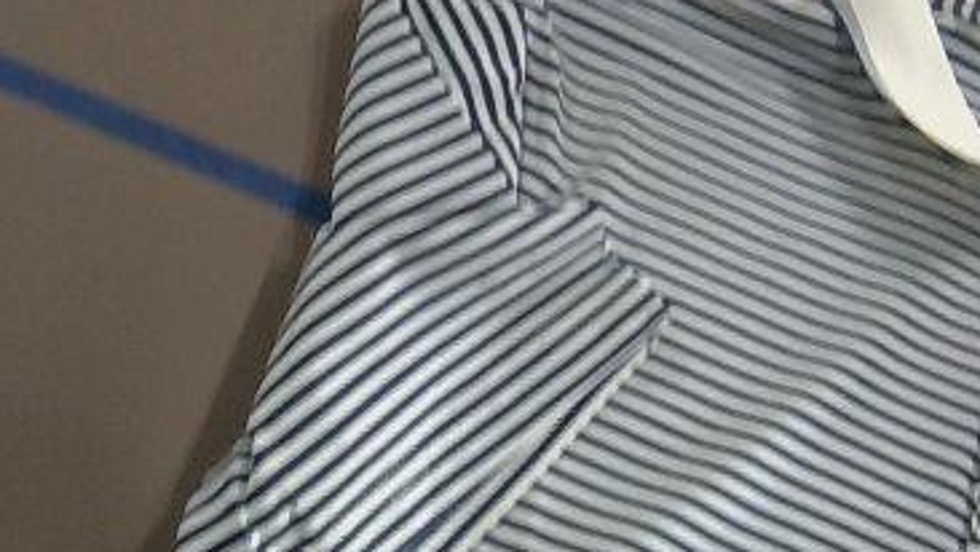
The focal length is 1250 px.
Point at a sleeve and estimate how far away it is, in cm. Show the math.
Position in the image: (464, 322)
Edge pixels: (291, 310), (593, 413)
Span in the image = sqrt((593 - 291)**2 + (413 - 310)**2) = 319 px
Actual span ~ 9.0 cm
Distance = focal length * actual span / span in the image = 1250 * 9.0 / 319 = 35.3 cm
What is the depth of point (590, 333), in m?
0.359
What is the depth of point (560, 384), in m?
0.353
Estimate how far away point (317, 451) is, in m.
0.331
